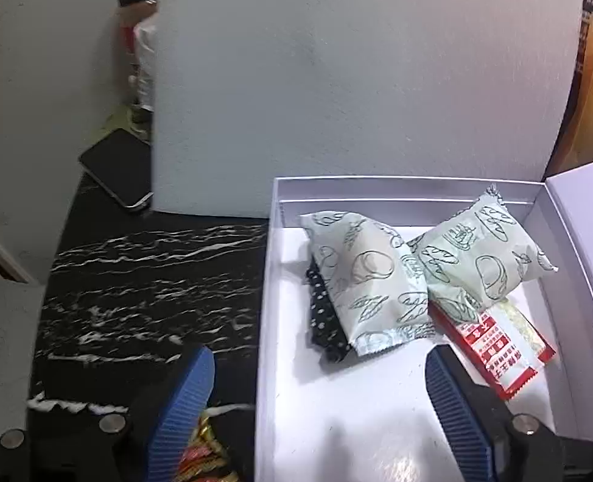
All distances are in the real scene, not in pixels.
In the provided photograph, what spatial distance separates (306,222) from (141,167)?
0.740ft

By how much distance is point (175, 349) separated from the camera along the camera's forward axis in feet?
0.847

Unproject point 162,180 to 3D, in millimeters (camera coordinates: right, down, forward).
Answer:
(-122, -55, 323)

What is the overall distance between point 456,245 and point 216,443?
0.198m

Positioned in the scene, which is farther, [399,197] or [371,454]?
[399,197]

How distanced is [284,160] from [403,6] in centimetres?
14.8

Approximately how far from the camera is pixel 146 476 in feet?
0.204

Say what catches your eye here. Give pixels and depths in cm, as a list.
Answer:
- red sachet (501, 345): 22.8 cm
- white box (538, 199): 26.4 cm

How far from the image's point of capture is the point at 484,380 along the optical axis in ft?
0.737

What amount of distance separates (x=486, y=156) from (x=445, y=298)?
0.118 m

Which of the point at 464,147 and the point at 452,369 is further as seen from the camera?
the point at 464,147

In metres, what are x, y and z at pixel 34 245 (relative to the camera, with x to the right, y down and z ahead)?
(-0.572, 0.009, 0.672)

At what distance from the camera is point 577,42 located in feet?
0.602

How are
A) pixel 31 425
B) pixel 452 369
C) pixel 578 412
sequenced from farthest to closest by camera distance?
pixel 31 425, pixel 578 412, pixel 452 369

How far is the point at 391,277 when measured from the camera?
0.690ft

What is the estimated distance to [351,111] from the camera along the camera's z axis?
260 millimetres

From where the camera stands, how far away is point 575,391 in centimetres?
19.9

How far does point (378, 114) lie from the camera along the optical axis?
0.257 m
